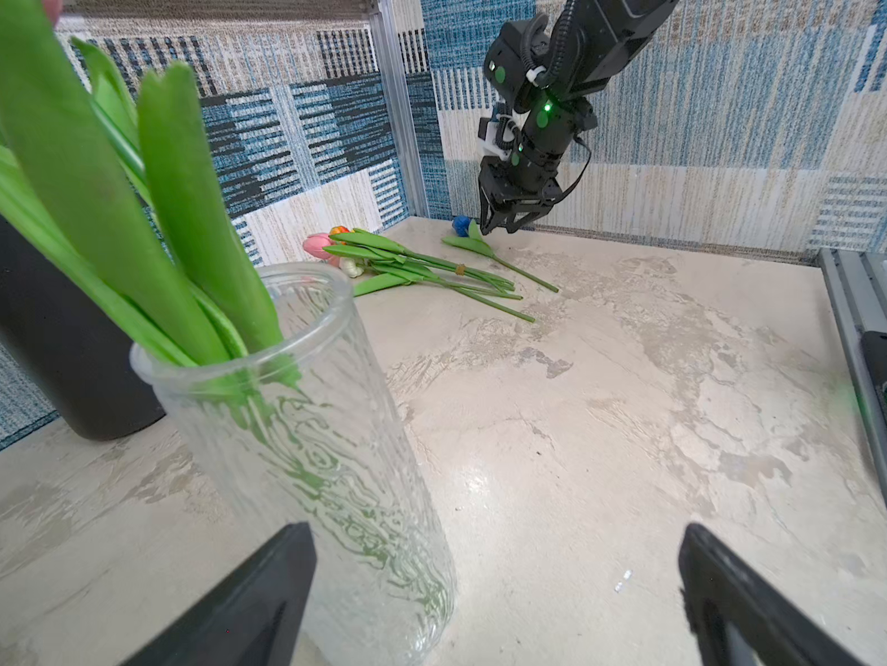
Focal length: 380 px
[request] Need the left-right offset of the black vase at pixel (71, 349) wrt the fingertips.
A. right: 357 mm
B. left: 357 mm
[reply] B
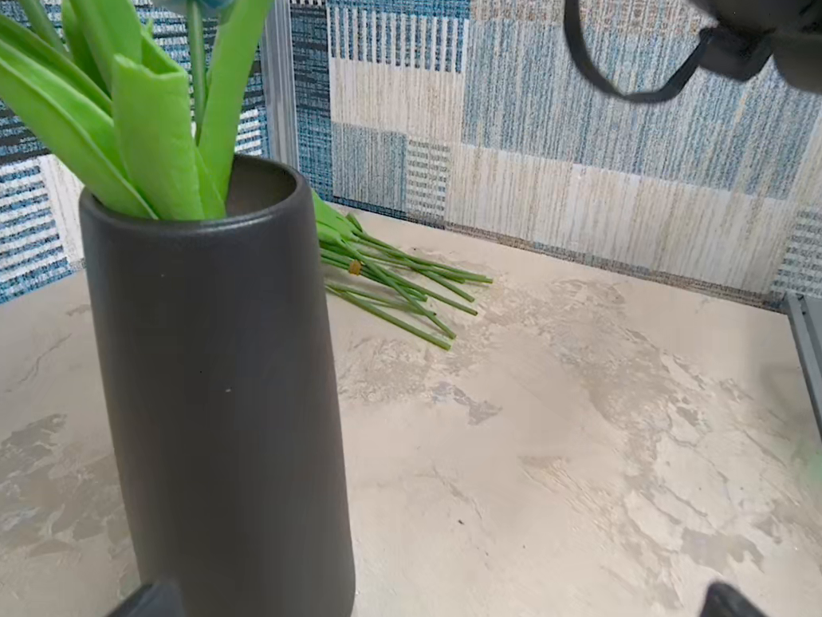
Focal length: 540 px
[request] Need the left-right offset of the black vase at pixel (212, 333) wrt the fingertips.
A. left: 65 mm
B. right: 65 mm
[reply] A
